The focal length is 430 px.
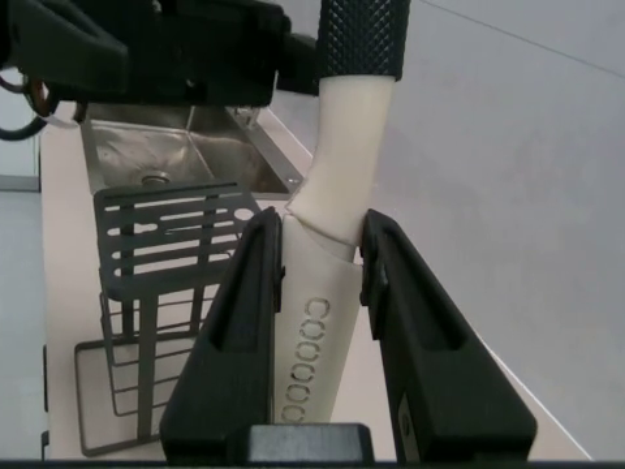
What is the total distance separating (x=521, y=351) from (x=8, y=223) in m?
1.66

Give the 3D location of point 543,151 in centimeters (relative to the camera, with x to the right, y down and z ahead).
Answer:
(31.4, -11.3, 59.2)

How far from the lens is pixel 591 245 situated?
550 mm

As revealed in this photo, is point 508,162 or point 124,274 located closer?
point 124,274

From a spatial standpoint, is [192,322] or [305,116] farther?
[305,116]

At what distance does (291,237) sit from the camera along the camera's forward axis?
11.6cm

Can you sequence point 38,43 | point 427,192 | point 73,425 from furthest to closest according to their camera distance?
1. point 427,192
2. point 73,425
3. point 38,43

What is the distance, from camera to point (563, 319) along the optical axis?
58.6 cm

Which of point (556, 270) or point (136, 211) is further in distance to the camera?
point (556, 270)

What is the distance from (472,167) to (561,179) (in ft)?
0.46

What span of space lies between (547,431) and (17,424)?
1.13 meters

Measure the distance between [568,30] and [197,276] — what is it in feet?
1.88

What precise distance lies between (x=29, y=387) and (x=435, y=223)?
42.74 inches

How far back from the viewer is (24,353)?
1127 mm

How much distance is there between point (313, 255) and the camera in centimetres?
11.7

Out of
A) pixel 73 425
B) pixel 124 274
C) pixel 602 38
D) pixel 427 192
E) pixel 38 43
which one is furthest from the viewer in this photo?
pixel 427 192

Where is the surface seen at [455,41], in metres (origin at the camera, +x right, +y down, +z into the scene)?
(0.231, -0.316, 0.699)

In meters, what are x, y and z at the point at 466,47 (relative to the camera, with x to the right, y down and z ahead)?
(0.243, -0.297, 0.681)

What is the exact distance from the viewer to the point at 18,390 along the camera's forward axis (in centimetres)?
104.7

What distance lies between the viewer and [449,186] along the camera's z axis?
0.73 metres

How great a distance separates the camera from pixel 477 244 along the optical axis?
27.13 inches

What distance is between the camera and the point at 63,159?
2.131ft

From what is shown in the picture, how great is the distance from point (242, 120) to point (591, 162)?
2.422ft
